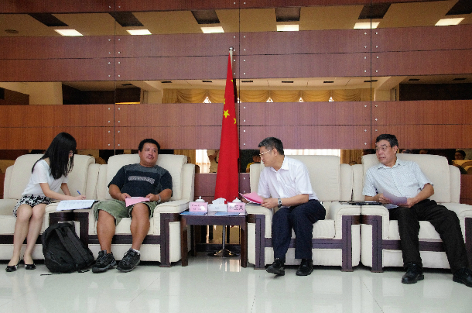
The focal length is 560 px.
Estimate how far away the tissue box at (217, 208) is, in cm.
541.3
